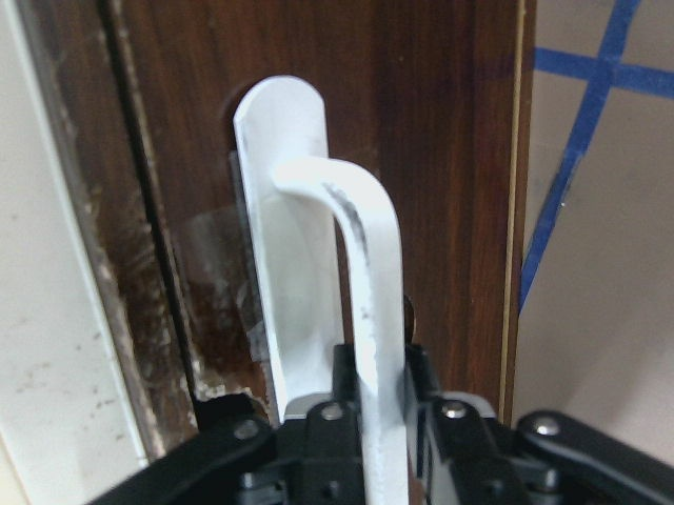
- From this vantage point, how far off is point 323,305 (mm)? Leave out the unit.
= 149
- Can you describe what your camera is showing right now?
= My black gripper is at a white handle mounted on a dark brown wooden panel, with a pale surface marked by blue lines off to the right.
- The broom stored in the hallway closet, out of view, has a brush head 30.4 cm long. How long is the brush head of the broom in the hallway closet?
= The broom's brush head is 30.4 cm long.
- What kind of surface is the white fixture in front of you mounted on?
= A dark brown wooden surface
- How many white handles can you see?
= One
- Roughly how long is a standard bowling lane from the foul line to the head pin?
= About 18 meters (60 feet)
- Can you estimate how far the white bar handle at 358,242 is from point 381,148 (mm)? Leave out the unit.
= 63
